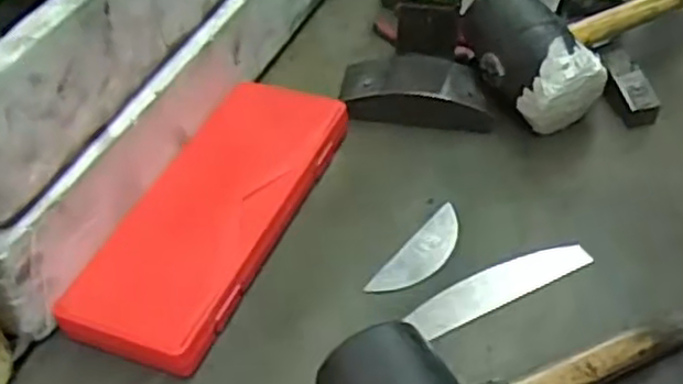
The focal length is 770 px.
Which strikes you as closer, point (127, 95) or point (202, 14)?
point (127, 95)

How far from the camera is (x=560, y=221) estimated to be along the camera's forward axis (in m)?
0.555

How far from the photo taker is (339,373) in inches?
15.99

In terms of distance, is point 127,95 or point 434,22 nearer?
point 127,95

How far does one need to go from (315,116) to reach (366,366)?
24.9 centimetres

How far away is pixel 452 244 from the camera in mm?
550

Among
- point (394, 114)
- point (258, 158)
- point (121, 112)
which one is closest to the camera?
point (121, 112)

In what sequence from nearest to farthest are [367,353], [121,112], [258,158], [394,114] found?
[367,353] → [121,112] → [258,158] → [394,114]

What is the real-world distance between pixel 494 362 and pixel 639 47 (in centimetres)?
41.7

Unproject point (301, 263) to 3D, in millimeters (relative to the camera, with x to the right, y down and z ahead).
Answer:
(-27, 48, 522)

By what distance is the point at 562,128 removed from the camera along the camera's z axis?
620 millimetres

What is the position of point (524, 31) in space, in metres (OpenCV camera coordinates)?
(0.143, -0.125, 0.600)

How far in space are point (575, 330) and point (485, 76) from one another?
22.4cm

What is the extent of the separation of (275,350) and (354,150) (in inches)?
7.31

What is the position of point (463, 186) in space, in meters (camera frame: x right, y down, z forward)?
(0.094, -0.004, 0.593)

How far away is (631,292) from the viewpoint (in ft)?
1.692

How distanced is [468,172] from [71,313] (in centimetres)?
30.7

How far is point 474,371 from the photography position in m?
0.478

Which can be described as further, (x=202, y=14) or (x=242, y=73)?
(x=242, y=73)

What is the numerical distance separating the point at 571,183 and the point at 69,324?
14.40 inches

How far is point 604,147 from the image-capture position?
60.2 centimetres

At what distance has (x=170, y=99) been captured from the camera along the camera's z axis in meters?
0.550

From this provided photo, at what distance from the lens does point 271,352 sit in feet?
1.575
